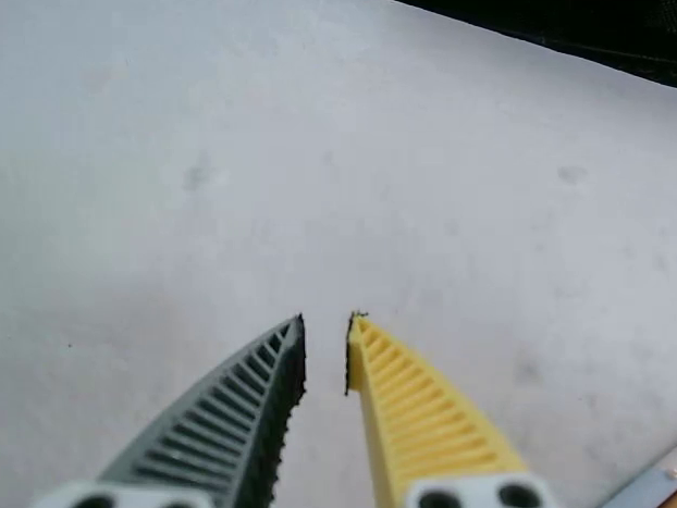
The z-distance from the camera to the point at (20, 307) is 21.6 cm.
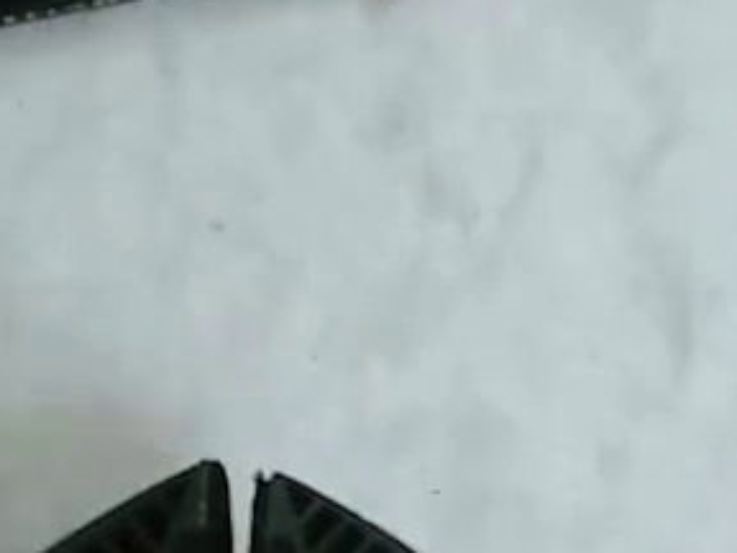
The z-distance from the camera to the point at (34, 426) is 18.0 cm.
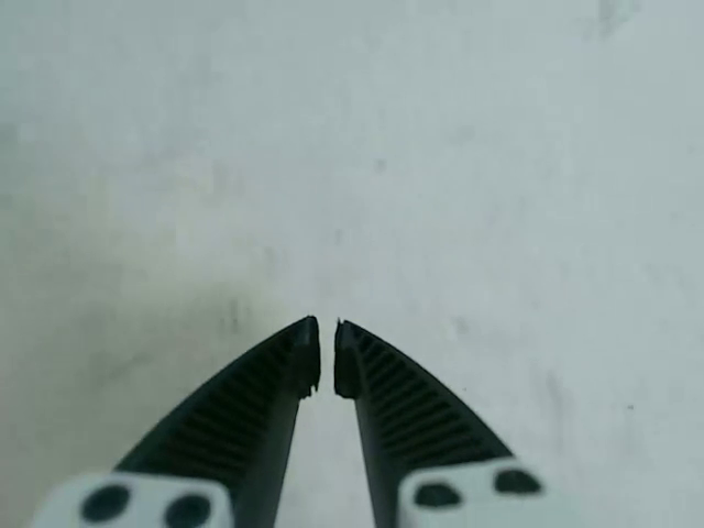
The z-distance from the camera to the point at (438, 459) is 8.6 cm.
